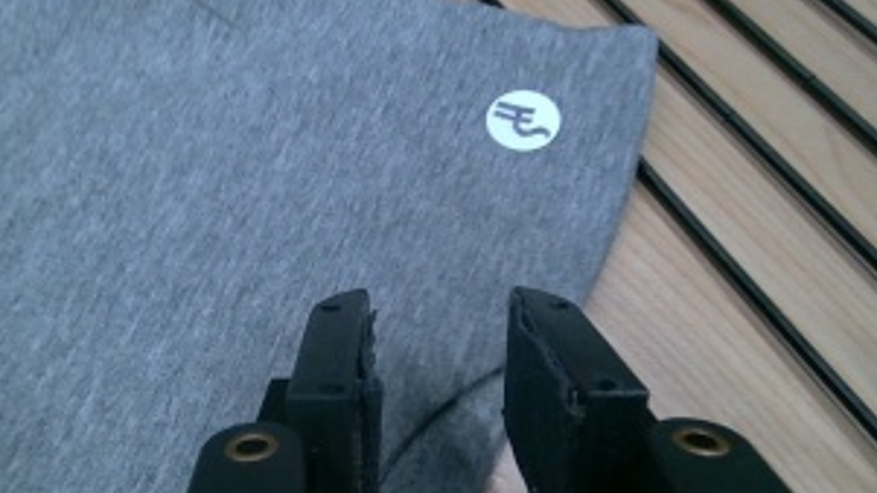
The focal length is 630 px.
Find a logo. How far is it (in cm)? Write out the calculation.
Location: (522, 121)
Edges: (488, 121), (560, 121)
Span in the image = 560 - 488 = 72 px
True span: about 1.8 cm
Depth = focal length * true span / span in the image = 630 * 1.8 / 72 = 15.8 cm
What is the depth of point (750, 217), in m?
0.152
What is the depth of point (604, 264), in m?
0.140
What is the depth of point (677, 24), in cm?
18.3
